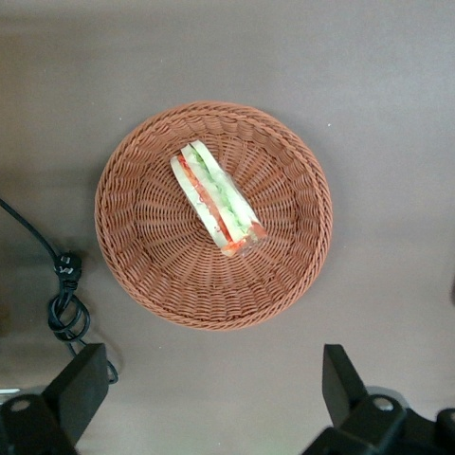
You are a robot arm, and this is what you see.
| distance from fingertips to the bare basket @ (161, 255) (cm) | 36.7 |
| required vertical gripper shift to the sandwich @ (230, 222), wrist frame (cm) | up by 2.5 |
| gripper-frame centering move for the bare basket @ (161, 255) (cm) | left by 10.3, down by 3.8 |
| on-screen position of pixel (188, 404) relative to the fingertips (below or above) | below |
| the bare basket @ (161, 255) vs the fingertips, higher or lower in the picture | higher |
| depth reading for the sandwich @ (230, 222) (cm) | 38.9 |
